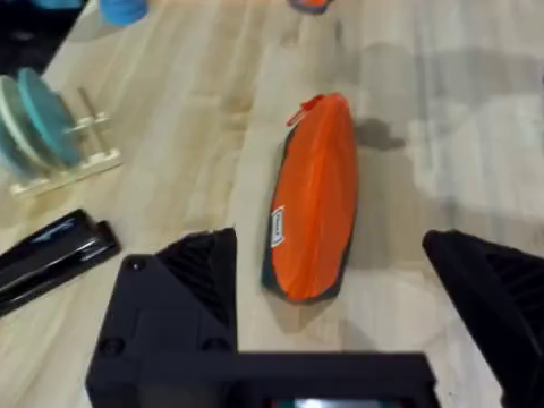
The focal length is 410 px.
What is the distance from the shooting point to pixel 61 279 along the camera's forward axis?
40.3 centimetres

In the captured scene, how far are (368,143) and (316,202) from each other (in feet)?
0.635

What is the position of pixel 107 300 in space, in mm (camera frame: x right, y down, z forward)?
(-165, 97, 400)

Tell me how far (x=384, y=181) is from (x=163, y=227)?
25.8 centimetres

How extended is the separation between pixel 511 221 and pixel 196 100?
15.84 inches

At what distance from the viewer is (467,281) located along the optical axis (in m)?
0.160

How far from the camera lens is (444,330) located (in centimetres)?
39.9

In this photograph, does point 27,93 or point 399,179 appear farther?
point 399,179

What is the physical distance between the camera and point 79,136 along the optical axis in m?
0.508

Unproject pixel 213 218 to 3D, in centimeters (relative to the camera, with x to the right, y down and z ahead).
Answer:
(-6.5, 1.6, 45.6)

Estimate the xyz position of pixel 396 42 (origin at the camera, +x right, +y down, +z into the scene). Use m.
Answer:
(0.180, -0.236, 0.625)

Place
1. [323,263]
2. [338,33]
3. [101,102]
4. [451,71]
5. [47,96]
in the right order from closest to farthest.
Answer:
1. [323,263]
2. [47,96]
3. [101,102]
4. [451,71]
5. [338,33]

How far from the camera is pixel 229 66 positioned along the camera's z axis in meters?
0.593

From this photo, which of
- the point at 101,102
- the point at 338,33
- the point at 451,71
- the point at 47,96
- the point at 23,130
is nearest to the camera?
the point at 23,130

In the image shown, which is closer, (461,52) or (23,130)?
(23,130)

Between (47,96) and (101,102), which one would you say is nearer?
(47,96)

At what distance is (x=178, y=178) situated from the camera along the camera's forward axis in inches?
19.06

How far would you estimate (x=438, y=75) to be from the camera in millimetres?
588

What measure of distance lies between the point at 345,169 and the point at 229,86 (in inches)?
9.60

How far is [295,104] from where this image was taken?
21.82 inches

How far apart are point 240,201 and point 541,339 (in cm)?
36.7

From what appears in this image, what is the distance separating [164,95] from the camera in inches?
22.05

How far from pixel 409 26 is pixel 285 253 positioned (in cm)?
45.5
